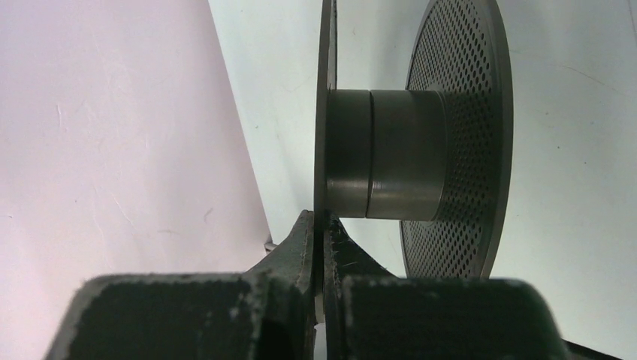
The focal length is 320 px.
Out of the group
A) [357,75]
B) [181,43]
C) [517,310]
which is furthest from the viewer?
[181,43]

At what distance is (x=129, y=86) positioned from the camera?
2.249 feet

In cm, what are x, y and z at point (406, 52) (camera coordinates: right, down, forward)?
(8.6, -13.0, 32.4)

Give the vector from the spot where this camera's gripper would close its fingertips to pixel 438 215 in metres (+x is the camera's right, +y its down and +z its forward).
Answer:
(0.063, 0.001, 0.023)

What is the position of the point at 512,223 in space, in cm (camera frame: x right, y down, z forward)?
(16.8, 3.7, 28.1)

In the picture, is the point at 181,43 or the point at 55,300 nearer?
the point at 55,300

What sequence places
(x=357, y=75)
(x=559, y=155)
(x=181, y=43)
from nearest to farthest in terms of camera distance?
1. (x=559, y=155)
2. (x=357, y=75)
3. (x=181, y=43)

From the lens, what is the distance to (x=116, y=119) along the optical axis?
0.671 meters

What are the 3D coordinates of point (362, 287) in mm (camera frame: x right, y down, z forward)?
(5, 12, 35)

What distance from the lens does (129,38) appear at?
68.9cm

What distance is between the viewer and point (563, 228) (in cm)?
24.7

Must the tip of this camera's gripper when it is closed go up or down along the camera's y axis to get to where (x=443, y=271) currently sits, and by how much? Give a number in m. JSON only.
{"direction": "down", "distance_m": 0.029}

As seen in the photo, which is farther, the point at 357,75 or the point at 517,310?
the point at 357,75

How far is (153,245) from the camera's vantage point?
2.292 ft

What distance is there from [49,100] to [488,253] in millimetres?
784

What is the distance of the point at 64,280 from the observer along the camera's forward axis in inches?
24.19

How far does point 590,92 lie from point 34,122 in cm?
81.7

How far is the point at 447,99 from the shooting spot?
0.539ft

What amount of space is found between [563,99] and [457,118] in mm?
132

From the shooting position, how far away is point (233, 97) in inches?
31.75

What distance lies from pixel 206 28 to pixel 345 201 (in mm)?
770

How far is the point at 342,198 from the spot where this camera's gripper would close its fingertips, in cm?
2.6

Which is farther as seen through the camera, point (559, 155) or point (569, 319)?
point (569, 319)

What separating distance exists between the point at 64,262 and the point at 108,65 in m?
0.406

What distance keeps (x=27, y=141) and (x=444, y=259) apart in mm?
754

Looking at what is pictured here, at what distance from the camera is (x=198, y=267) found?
0.746 metres

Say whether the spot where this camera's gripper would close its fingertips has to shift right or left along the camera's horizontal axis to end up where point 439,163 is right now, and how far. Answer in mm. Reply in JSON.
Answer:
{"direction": "right", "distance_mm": 61}
